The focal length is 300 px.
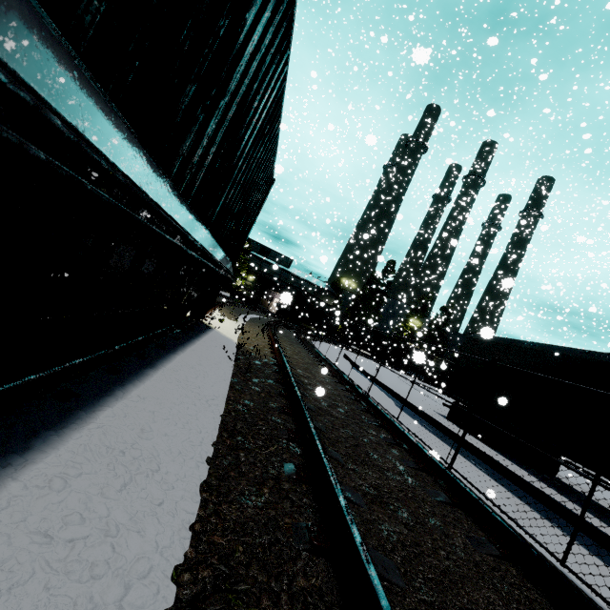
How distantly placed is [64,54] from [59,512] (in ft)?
5.79

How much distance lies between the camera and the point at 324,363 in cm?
1108

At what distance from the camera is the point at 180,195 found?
2340mm

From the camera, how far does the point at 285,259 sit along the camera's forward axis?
186ft

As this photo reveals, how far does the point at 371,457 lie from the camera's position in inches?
153

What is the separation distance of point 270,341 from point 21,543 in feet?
30.2

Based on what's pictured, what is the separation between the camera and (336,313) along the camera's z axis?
9781 mm

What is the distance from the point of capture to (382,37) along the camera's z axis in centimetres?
633

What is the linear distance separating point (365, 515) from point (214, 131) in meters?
3.45

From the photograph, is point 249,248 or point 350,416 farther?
point 249,248

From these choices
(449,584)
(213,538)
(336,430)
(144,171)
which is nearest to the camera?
(144,171)

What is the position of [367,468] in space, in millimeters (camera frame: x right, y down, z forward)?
(716, 1874, 3496)

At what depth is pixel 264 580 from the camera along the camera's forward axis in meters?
1.51

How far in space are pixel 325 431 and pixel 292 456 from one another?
1.26 metres

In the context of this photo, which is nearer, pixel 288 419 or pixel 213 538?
pixel 213 538

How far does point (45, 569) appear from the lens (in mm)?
1114

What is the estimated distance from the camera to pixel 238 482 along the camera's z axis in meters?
2.22

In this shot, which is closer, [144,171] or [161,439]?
[144,171]

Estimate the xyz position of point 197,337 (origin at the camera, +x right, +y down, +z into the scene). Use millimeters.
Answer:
(-2049, 628, 5828)

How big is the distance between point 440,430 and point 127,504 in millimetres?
10576

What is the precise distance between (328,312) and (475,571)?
39.0 metres

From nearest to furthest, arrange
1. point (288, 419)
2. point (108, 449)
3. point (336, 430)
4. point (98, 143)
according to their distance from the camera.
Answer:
point (98, 143), point (108, 449), point (288, 419), point (336, 430)

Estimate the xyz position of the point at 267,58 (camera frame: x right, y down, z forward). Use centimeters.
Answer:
(-37, -241, 298)
